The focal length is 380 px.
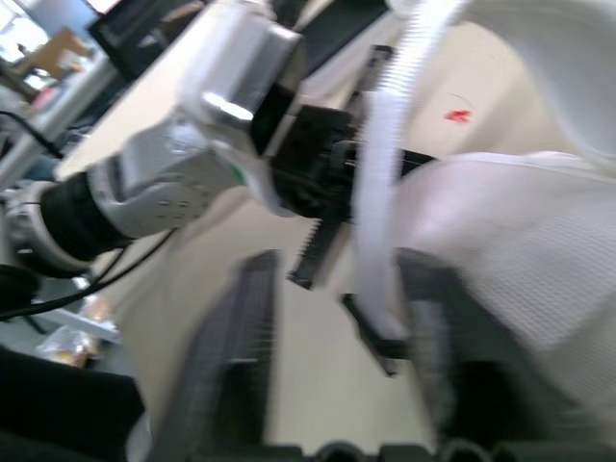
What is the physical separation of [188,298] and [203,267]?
2.6 centimetres

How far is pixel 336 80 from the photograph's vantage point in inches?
11.89

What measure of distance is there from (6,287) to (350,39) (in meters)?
0.29

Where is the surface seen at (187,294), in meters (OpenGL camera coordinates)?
(-0.091, -0.044, -0.278)

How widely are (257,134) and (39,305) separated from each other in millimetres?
227

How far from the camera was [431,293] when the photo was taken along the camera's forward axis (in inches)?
3.18

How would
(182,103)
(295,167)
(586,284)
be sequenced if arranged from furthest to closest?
(295,167), (182,103), (586,284)

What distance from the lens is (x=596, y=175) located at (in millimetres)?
102

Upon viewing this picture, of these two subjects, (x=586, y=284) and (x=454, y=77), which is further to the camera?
(x=454, y=77)

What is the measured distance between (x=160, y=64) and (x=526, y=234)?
0.66m

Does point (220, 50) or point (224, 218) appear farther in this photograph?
point (224, 218)

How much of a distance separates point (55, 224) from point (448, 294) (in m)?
0.24

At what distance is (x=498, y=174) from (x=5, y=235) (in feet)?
0.89

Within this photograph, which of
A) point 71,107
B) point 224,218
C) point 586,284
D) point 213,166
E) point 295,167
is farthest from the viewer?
point 71,107

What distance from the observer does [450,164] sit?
12.6cm

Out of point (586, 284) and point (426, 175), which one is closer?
point (586, 284)

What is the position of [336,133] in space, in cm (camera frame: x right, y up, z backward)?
(1.1, 4.4, -16.2)

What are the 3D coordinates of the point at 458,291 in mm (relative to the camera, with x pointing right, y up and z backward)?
(31, -12, -80)

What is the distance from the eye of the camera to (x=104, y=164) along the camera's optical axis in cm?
23.1

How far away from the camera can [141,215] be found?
0.23 metres

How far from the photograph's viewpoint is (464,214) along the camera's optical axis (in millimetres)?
101

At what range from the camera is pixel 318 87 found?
11.90 inches

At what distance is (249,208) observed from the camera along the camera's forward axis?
0.29 meters
